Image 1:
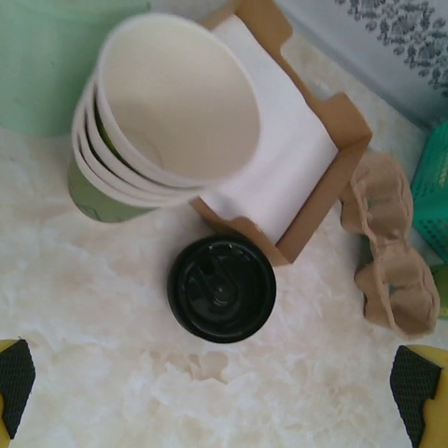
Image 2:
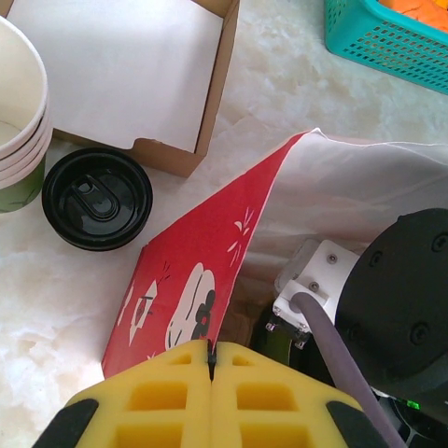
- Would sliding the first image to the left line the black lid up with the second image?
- yes
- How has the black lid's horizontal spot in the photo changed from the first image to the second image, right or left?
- left
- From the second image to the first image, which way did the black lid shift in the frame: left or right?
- right
